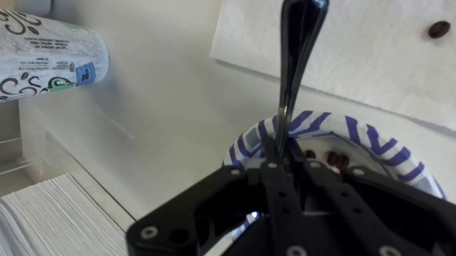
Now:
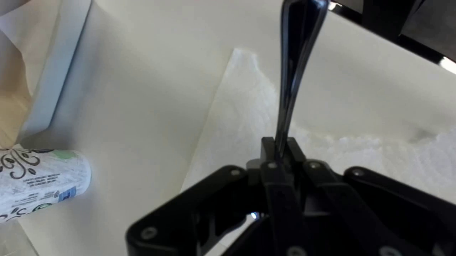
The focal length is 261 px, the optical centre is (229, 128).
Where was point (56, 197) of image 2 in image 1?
[72, 71]
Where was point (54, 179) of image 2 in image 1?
[64, 46]
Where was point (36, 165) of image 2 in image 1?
[37, 26]
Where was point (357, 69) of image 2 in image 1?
out of view
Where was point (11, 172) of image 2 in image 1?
[6, 25]
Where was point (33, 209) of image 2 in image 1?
[49, 83]
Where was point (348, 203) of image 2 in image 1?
on the gripper
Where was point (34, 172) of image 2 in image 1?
[36, 32]
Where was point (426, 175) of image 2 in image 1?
out of view
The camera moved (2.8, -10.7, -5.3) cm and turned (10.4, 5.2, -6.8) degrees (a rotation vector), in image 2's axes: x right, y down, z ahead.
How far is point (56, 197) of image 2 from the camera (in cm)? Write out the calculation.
Same point in image 1: (72, 71)
Lens distortion: small
Corrected for the turn = (72, 71) rotated by (-10.4, -5.2, 6.8) degrees = (49, 97)
Parallax in y = 97 - 197 = -100 px
Pixels from centre = 97 - 128 = -31 px
Depth = (focal length * move down - pixels from centre * move ahead) / parallax = (261 * (-10.7) - (-31) * (-5.3)) / (-100) = (-2792.7 - 164.3) / (-100) = -2957 / (-100) = 29.6 cm
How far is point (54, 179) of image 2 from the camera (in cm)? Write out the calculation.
Same point in image 1: (64, 46)
Lens distortion: small
Corrected for the turn = (64, 46) rotated by (-10.4, -5.2, 6.8) degrees = (46, 72)
Parallax in y = 72 - 179 = -107 px
Pixels from centre = 72 - 128 = -56 px
Depth = (focal length * move down - pixels from centre * move ahead) / parallax = (261 * (-10.7) - (-56) * (-5.3)) / (-107) = (-2792.7 - 296.8) / (-107) = -3089.5 / (-107) = 28.9 cm
